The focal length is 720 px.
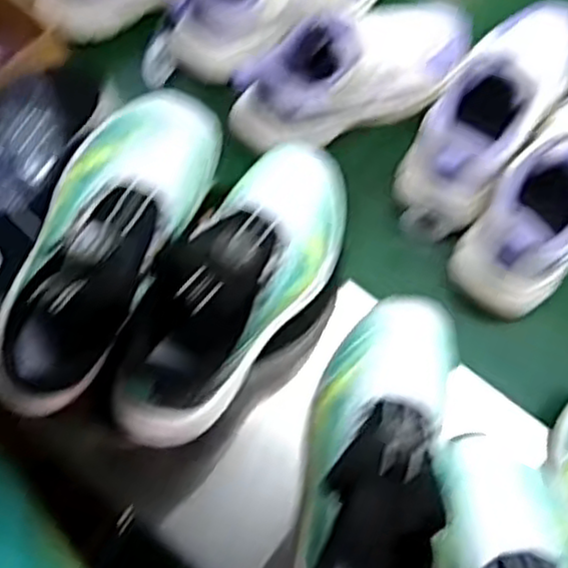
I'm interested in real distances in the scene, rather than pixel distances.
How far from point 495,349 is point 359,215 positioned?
0.579 ft

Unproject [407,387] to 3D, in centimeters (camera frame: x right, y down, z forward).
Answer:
(8.4, 6.8, 49.9)

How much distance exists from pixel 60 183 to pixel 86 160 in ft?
0.09

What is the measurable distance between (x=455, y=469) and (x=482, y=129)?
0.886 feet

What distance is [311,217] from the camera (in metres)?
0.50

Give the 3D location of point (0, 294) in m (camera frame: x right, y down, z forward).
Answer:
(-0.193, 0.005, 0.494)

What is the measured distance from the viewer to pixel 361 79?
0.62 metres

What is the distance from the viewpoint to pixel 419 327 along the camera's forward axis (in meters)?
0.53

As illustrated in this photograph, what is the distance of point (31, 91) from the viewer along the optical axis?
0.53m

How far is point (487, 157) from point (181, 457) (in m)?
0.36

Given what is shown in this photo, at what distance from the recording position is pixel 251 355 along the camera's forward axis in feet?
1.63

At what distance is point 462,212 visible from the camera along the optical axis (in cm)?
61.4

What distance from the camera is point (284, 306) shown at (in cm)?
49.9

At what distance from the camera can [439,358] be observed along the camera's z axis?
0.52 metres

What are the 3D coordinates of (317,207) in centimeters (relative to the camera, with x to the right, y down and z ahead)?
(2.4, -5.6, 50.9)

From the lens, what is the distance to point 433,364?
52.1cm
